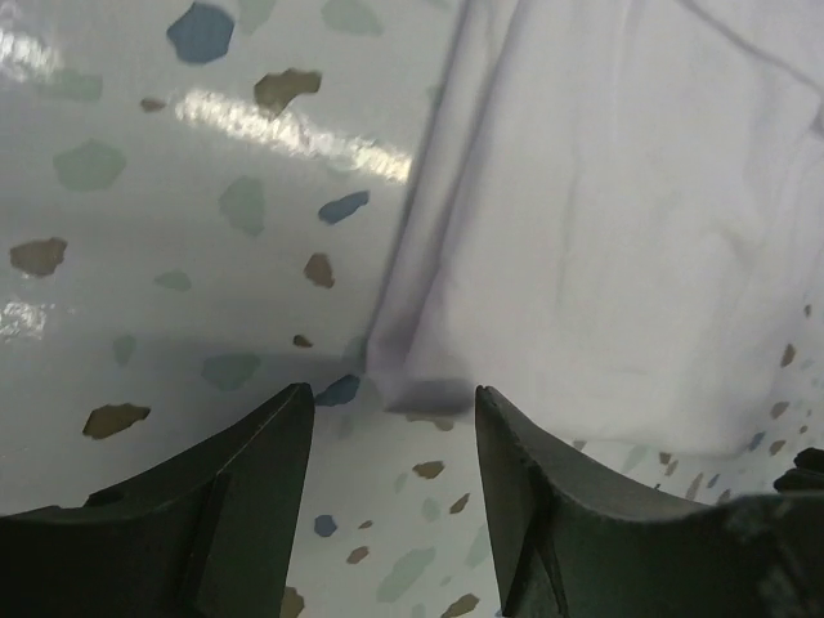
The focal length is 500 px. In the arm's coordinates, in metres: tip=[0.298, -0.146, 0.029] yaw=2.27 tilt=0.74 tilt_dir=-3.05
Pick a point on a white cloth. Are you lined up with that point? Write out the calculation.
White cloth: at (605, 260)
Where the gripper would land, going straight down: (369, 376)
Gap right in the picture ≈ 0.089 m
Gap up in the picture ≈ 0.034 m
Picture right, in the arm's axes = (cos(yaw), sin(yaw)) = (cos(2.27), sin(2.27)) = (-0.644, 0.765)
Picture up, in the arm's axes = (-sin(yaw), cos(yaw)) = (-0.765, -0.644)
Move = gap right · picture right + gap up · picture up = 0.089 · (-0.644, 0.765) + 0.034 · (-0.765, -0.644) = (-0.083, 0.046) m
Target = tip + move = (0.298, -0.146) + (-0.083, 0.046) = (0.215, -0.100) m
Distance to move = √((-0.083)² + 0.046²) = 0.095 m
Lined up (within 0.02 m)? 0.095 ≥ 0.02, so no
